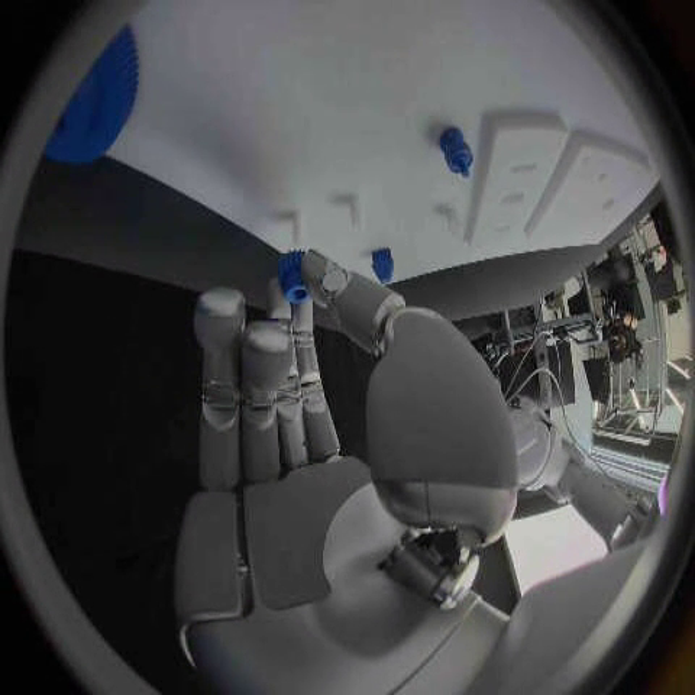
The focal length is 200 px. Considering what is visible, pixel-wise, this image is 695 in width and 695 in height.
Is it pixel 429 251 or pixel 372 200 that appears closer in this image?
pixel 372 200

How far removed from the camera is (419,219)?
5.26 inches

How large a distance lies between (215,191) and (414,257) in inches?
7.16

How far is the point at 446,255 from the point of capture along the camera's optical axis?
18.5 cm

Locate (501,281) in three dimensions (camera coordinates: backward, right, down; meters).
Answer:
(-0.268, 0.279, -0.092)

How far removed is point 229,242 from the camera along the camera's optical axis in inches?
5.50

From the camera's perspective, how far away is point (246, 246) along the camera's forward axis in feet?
0.49

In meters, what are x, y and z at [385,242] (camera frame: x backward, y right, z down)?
(-0.164, 0.039, -0.075)

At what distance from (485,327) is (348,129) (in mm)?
1452

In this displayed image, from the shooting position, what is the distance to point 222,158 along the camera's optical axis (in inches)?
2.74

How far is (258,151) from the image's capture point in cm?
7.2

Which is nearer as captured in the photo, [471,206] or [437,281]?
[471,206]

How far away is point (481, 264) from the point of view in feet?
0.70

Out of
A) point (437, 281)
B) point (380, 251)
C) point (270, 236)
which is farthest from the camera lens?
point (437, 281)

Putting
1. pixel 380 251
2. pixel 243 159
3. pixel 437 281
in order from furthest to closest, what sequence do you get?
pixel 437 281 > pixel 380 251 > pixel 243 159

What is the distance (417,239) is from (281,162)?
12.7 centimetres

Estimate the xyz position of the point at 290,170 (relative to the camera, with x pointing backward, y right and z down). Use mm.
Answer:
(-87, -28, -77)

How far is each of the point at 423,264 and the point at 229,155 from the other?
201 mm

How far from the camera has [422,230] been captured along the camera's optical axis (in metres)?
0.15

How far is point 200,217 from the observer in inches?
4.15

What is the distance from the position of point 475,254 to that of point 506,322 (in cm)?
110.6

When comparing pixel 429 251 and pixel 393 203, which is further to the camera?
pixel 429 251

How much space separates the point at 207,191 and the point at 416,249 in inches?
6.98
